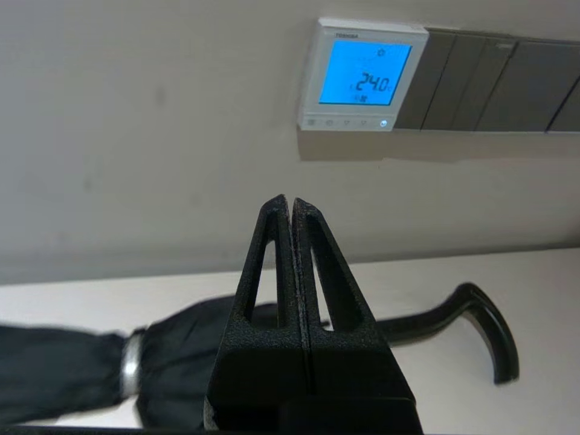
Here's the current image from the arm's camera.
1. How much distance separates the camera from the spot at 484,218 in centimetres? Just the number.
52
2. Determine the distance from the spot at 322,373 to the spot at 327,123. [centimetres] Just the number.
29
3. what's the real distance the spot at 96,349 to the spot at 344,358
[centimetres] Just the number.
28
